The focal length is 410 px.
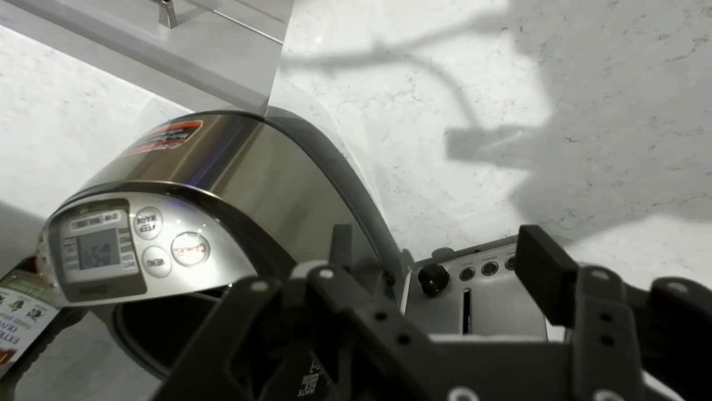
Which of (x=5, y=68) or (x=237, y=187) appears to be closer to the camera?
(x=237, y=187)

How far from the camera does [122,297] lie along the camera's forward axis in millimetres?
263

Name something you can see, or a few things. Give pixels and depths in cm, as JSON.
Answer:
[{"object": "rice cooker", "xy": [266, 172], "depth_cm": 29.7}, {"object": "toaster", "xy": [497, 306], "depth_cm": 34.1}]

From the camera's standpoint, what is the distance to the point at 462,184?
381 mm

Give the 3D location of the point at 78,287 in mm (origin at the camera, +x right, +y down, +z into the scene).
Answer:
(-190, 59, 277)

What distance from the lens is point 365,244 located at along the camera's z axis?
0.395m

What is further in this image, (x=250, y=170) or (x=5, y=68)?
(x=5, y=68)

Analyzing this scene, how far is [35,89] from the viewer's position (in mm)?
408

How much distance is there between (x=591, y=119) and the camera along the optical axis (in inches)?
12.36

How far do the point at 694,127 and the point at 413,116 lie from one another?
20.8cm

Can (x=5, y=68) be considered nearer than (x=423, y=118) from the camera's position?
No

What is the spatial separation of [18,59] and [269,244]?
0.332 m

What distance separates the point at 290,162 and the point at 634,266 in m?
0.349

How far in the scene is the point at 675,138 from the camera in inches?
12.23

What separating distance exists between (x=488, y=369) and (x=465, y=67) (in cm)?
26.3

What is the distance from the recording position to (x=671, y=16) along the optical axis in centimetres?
25.7

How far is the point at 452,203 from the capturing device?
15.70 inches

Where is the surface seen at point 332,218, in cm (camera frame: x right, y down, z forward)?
(-2.2, 1.5, 34.7)
